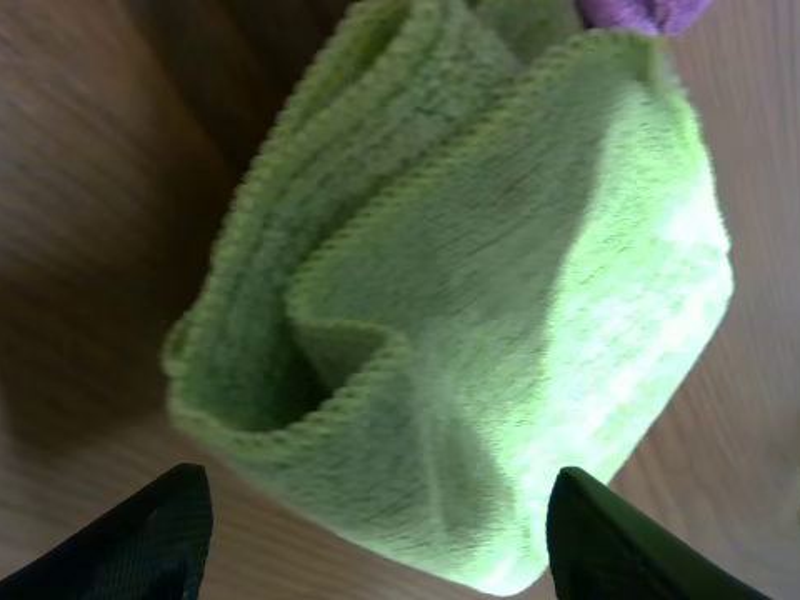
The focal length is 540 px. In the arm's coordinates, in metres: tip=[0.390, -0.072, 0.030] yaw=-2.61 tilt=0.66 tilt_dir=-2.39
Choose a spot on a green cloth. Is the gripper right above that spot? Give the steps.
Green cloth: at (442, 334)
Going straight down, the gripper lands at: (369, 492)
Error right in the picture ~ 0.027 m
Error up in the picture ~ 0.020 m
Picture right, in the arm's axes = (cos(yaw), sin(yaw)) = (cos(-2.61), sin(-2.61)) = (-0.862, -0.507)
Picture up, in the arm's axes = (-sin(yaw), cos(yaw)) = (0.507, -0.862)
Move = error right * picture right + error up * picture up = 0.027 * (-0.862, -0.507) + 0.020 * (0.507, -0.862) = (-0.013, -0.031) m
Target = tip + move = (0.390, -0.072) + (-0.013, -0.031) = (0.377, -0.103) m
Length of the move = sqrt((-0.013)**2 + (-0.031)**2) = 0.034 m
Lined up (within 0.02 m)? 0.034 >= 0.02, so no
